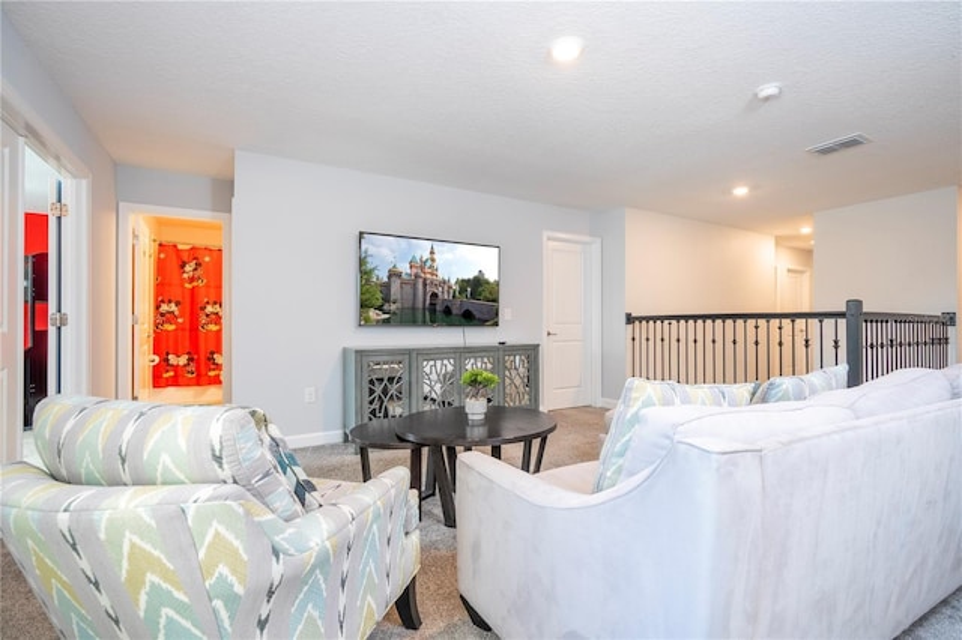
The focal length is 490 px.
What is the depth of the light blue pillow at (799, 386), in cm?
151.5
